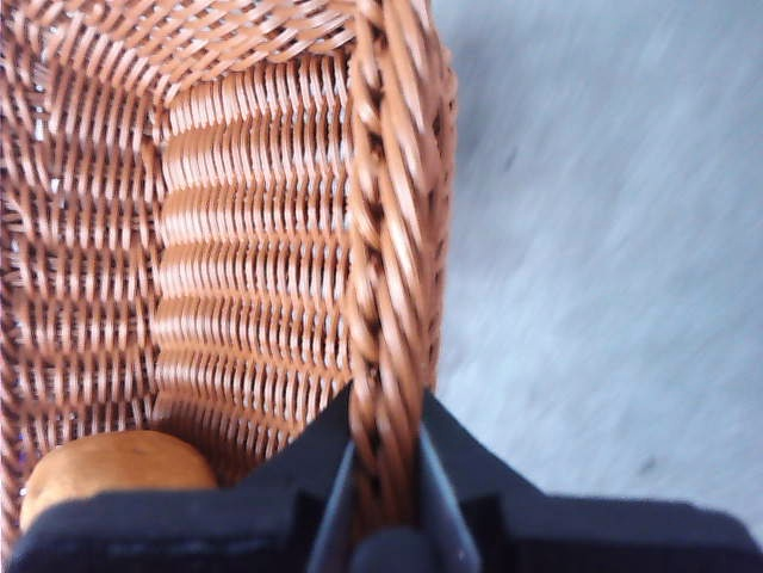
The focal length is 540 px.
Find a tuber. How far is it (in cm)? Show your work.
Pixel: (113, 472)
Edges: (24, 491), (198, 451)
Apparent span = √((198 − 24)² + (491 − 451)²) = 179 px
Real span ≈ 6.0 cm
Depth = focal length × real span / apparent span = 540 × 6.0 / 179 = 18.1 cm
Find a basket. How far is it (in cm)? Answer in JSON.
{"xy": [388, 239], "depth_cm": 9.5}
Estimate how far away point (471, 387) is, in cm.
28.8
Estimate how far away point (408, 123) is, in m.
0.092
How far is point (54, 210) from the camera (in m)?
0.213
